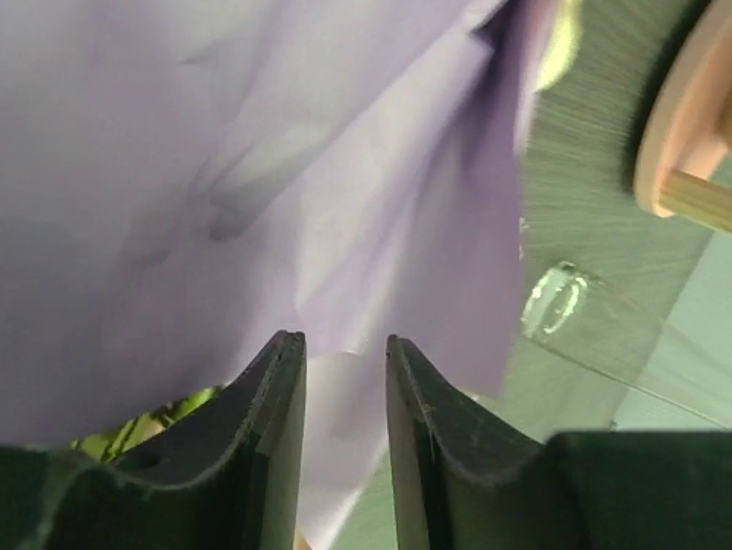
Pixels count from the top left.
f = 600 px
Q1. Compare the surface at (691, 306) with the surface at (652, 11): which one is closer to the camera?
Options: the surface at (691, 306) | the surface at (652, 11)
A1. the surface at (652, 11)

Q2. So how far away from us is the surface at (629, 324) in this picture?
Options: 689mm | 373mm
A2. 689mm

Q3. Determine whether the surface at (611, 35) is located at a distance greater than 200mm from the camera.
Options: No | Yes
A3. Yes

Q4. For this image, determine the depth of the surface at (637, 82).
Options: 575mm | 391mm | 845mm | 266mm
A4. 391mm

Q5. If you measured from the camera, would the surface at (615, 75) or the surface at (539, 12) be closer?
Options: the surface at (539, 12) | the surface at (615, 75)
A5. the surface at (539, 12)

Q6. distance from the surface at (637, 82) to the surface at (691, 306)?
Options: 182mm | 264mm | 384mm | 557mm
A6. 557mm

